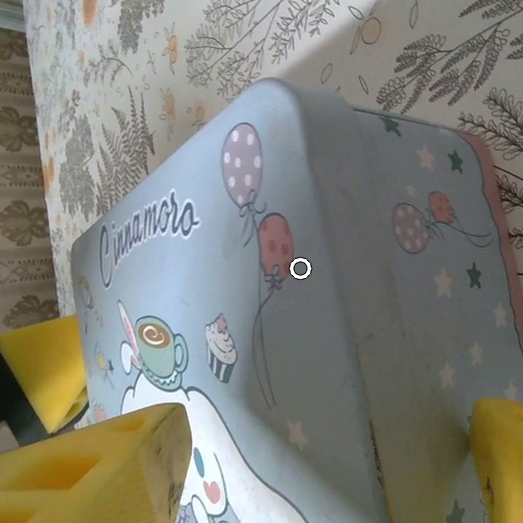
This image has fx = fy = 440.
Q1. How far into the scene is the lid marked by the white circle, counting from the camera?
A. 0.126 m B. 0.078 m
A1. B.

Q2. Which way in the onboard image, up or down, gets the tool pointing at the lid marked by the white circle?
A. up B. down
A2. A.

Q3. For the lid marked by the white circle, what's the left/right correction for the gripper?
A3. Left 0.005 m

